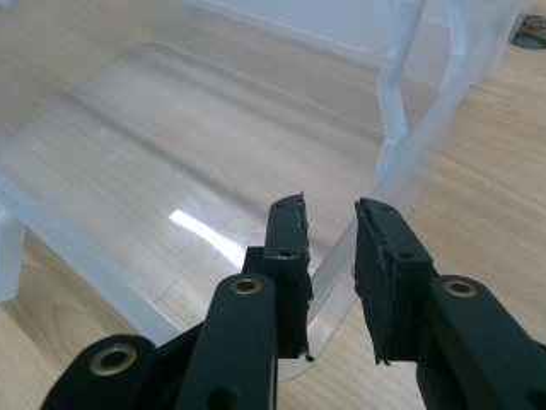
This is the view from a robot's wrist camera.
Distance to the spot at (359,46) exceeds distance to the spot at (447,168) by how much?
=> The spot at (359,46) is farther by 82 mm.
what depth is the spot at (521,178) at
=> Somewhere near 223 mm.
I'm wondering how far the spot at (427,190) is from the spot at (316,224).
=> Just about 74 mm.
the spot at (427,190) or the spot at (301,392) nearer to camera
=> Closer: the spot at (301,392)
